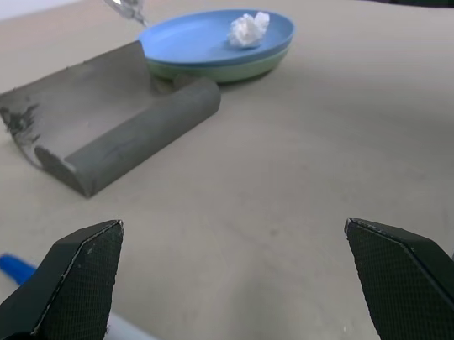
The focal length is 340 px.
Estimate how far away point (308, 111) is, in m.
0.294
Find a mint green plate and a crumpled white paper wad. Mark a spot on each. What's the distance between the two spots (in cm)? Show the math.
Mint green plate: at (222, 72), depth: about 33.8 cm
Crumpled white paper wad: at (248, 27), depth: about 38.5 cm
Gap across the image: about 7.9 cm
Depth gap = 38.5 - 33.8 = 4.7 cm
Straight-line distance = sqrt(gap across the image^2 + depth gap^2) = sqrt(7.9^2 + 4.7^2) = 9.2 cm
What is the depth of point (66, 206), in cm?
22.1
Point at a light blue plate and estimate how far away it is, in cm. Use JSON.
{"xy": [215, 42], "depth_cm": 42.5}
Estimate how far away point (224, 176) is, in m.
0.234
